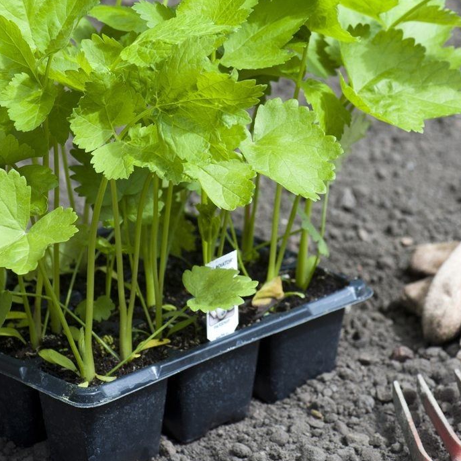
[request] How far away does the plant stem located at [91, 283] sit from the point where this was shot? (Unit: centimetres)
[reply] 67.9 cm
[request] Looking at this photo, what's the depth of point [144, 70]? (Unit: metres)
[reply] 0.629 m
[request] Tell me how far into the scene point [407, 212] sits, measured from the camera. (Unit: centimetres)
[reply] 97.6 cm
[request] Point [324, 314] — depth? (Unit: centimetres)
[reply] 76.1 cm
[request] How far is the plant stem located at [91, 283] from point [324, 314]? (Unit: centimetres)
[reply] 14.7 cm
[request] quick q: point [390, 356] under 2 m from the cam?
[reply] yes
